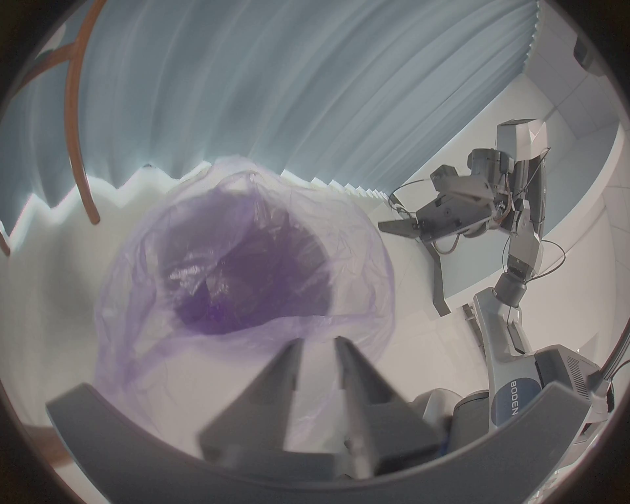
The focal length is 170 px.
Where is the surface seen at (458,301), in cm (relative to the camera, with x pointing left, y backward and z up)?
(-106.0, -99.6, -35.9)

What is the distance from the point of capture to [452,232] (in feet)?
0.575

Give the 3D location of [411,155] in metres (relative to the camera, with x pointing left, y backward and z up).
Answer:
(-0.842, -1.233, 0.847)

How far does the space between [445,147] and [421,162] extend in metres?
0.390

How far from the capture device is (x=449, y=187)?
10.7 centimetres

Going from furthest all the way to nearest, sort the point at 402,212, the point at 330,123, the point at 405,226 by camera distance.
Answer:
1. the point at 402,212
2. the point at 330,123
3. the point at 405,226

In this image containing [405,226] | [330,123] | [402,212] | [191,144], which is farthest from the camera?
[402,212]

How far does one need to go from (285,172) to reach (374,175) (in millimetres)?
818

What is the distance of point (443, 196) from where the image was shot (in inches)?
7.10

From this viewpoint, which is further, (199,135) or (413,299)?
(413,299)

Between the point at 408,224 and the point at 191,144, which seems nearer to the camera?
the point at 408,224

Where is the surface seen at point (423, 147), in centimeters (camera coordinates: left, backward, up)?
(-96.8, -120.2, 93.5)

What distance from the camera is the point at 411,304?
878 mm

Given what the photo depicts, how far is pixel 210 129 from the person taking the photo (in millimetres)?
392

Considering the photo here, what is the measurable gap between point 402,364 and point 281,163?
97.2 cm

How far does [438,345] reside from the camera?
32.05 inches

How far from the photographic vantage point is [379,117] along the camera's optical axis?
67.5 centimetres

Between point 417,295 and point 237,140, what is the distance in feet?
4.074

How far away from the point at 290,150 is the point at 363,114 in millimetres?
376

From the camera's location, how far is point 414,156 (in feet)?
4.226

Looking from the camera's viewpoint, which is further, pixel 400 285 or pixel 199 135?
pixel 400 285

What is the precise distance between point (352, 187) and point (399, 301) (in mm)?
936

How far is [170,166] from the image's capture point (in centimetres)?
35.9
